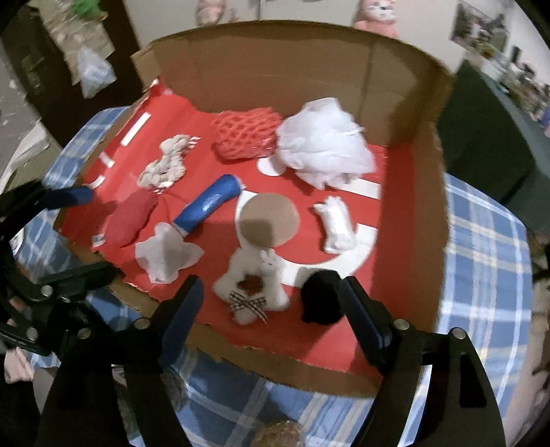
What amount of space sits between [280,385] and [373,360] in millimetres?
114

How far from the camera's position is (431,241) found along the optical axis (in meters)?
0.13

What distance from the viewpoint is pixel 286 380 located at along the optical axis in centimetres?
11.5

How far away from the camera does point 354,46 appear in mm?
149

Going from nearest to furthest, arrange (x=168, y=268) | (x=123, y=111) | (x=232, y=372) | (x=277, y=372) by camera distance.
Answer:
(x=277, y=372) → (x=232, y=372) → (x=168, y=268) → (x=123, y=111)

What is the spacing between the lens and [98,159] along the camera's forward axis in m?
0.20

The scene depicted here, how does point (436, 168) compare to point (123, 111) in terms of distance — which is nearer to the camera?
point (436, 168)

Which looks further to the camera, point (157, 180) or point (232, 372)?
point (157, 180)

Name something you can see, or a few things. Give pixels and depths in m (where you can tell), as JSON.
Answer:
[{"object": "white mesh puff", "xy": [325, 144]}, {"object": "black fuzzy pom", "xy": [320, 297], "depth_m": 0.148}, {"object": "red net ball", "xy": [245, 133]}, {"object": "crumpled white tissue", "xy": [167, 258], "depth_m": 0.179}, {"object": "blue plaid cloth", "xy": [486, 279]}, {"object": "checked bow", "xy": [248, 302], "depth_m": 0.162}]

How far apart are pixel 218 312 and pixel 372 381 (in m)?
0.14

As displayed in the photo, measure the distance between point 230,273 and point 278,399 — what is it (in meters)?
0.12

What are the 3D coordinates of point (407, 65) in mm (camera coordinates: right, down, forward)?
(129, -151, 141)

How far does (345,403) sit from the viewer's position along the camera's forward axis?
13.2 cm

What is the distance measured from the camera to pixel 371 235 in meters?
0.20

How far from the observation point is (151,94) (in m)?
0.24

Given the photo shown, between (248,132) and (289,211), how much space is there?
0.291ft

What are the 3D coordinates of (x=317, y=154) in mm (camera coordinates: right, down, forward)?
(37, -60, 182)

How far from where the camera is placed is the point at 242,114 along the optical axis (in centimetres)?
20.0
